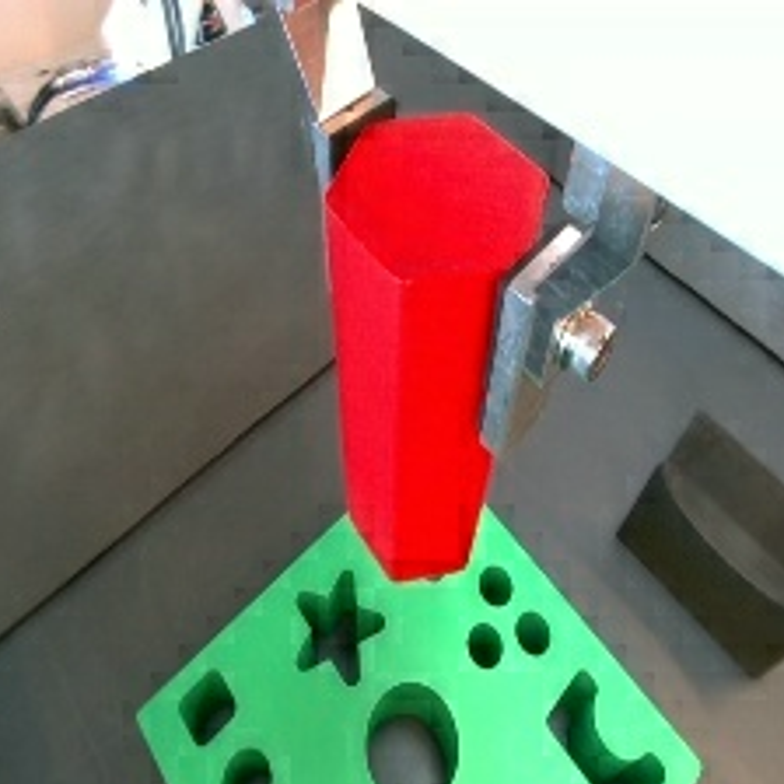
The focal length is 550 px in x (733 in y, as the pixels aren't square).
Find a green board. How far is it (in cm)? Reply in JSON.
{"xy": [516, 729], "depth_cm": 31.4}
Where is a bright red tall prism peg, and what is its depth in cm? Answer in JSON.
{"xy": [411, 351], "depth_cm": 12.1}
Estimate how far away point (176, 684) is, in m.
0.316
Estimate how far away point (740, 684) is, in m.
0.385
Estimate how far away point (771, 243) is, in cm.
6.6
